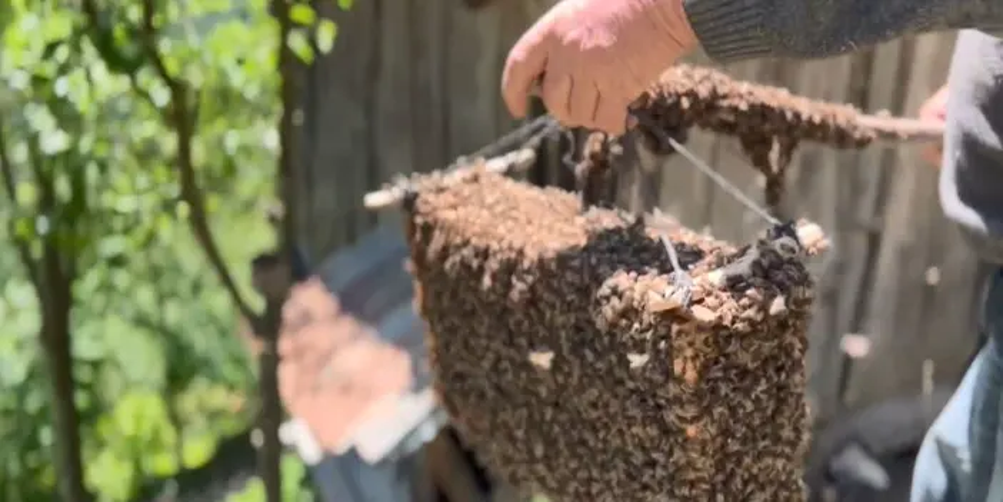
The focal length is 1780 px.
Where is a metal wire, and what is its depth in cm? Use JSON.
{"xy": [706, 169], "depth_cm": 169.5}
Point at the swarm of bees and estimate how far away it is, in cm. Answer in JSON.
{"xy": [750, 110], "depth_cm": 183.7}
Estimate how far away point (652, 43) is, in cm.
155.4
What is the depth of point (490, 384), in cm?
185.2
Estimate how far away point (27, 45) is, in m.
2.058
